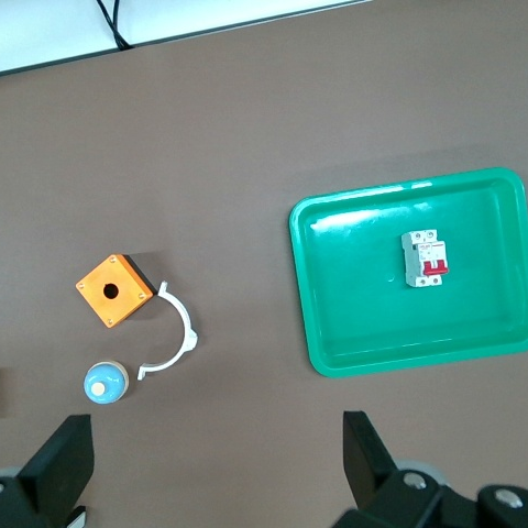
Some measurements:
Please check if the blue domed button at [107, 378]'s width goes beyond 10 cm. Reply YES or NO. NO.
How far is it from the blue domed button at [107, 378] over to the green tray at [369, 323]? 39.7 cm.
